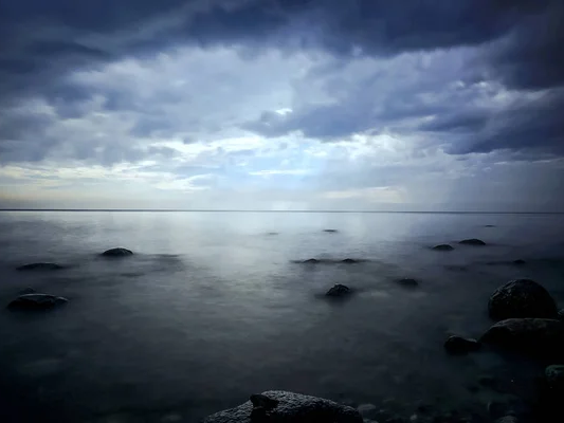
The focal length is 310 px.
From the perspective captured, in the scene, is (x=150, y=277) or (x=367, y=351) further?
(x=150, y=277)

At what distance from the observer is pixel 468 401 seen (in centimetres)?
633

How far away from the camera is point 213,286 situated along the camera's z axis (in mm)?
18445

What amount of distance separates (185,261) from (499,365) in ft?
79.3

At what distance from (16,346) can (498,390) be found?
500 inches

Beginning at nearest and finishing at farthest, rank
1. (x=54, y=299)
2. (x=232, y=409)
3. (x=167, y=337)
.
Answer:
1. (x=232, y=409)
2. (x=167, y=337)
3. (x=54, y=299)

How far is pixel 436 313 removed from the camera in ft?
41.4

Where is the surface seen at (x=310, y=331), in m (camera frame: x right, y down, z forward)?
(0.98, 4.14, 10.71)

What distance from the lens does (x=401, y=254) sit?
31156mm

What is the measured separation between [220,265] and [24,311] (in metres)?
14.4

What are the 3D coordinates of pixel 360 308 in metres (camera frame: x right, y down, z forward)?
(3.36, 4.18, 13.43)

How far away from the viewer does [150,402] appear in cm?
638

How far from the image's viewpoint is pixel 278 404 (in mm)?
5284

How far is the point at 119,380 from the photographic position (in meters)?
7.26

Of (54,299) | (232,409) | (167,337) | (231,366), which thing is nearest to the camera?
(232,409)

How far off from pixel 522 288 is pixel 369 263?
1458 cm

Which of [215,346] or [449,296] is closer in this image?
[215,346]

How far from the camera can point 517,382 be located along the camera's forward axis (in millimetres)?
6988

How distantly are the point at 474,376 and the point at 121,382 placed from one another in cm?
819

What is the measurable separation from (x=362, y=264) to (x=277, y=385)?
1883 cm

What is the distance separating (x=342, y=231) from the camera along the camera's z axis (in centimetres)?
6484

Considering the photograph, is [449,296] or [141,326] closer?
[141,326]

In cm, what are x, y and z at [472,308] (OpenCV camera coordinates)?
(808, 413, 1331)
